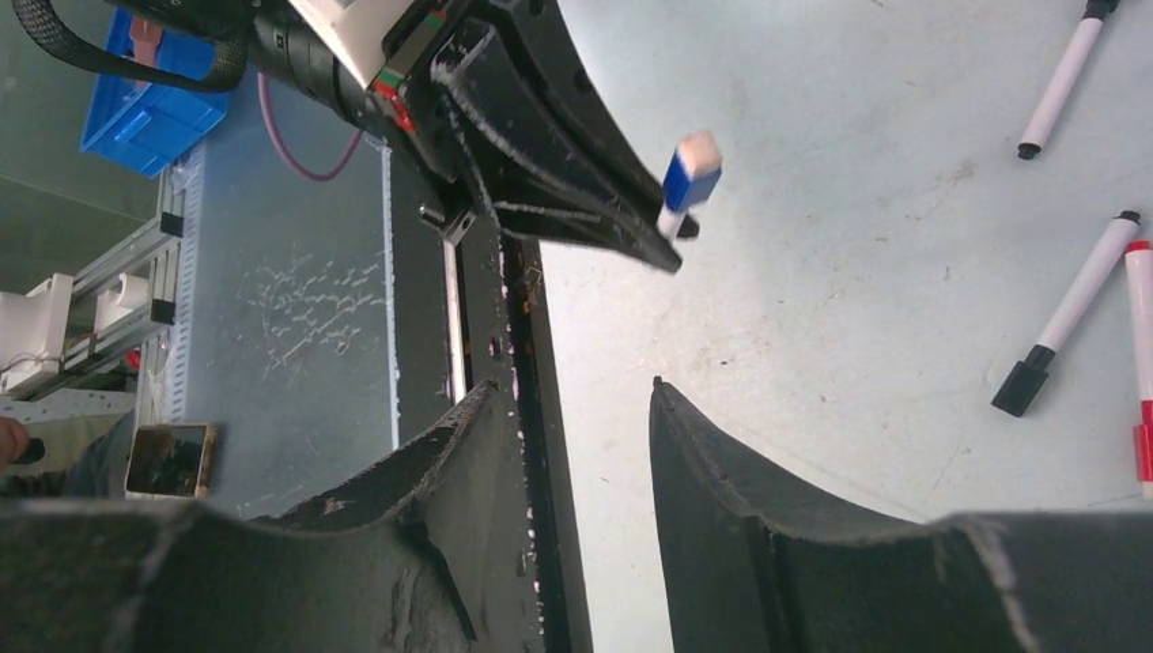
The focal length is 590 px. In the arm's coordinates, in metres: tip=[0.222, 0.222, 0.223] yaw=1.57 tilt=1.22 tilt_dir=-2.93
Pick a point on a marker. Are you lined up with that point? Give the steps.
Marker: pixel (1023, 384)
Where the gripper would land if lowered vertically: (770, 446)
Error right in the picture: about 0.119 m
Error up in the picture: about 0.023 m
Picture right, in the arm's axes = (cos(yaw), sin(yaw)) = (cos(1.57), sin(1.57)) = (0.001, 1.000)
Picture up, in the arm's axes = (-sin(yaw), cos(yaw)) = (-1.000, 0.001)
Move = error right * picture right + error up * picture up = 0.119 * (0.001, 1.000) + 0.023 * (-1.000, 0.001) = (-0.023, 0.119) m
Target = tip + move = (0.222, 0.222) + (-0.023, 0.119) = (0.199, 0.341) m
Length of the move = sqrt((-0.023)^2 + 0.119^2) = 0.121 m
Lined up (within 0.02 m)? 0.121 >= 0.02, so no
